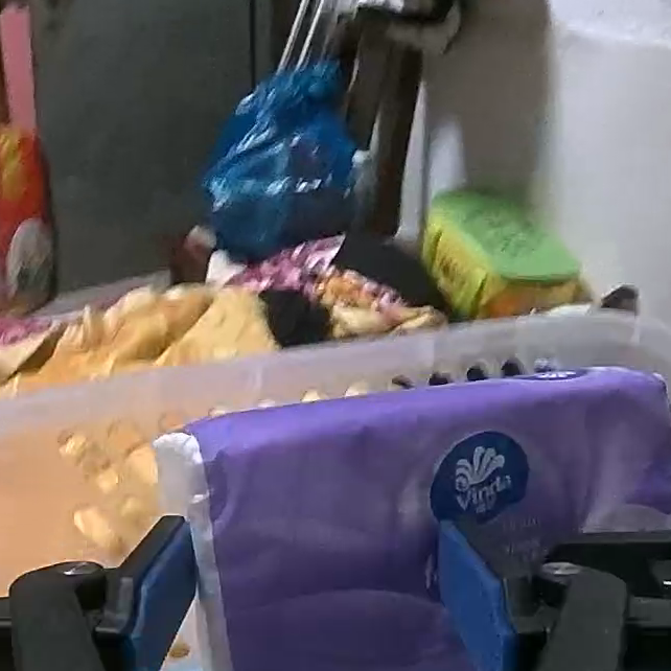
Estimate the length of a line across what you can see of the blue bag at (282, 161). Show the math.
True span ≈ 31.6 cm
Edges: (203, 182), (354, 142)
Span in pixels = sqrt((354 - 203)^2 + (182 - 142)^2) = 156 px
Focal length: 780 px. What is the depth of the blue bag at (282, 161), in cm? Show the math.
Depth = focal length * true span / span in pixels = 780 * 31.6 / 156 = 158.0 cm
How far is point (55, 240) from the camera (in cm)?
245.9
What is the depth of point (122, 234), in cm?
256.3
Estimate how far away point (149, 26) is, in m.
2.349
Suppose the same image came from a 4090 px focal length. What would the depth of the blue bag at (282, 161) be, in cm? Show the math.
Depth = focal length * true span / span in pixels = 4090 * 31.6 / 156 = 828.5 cm
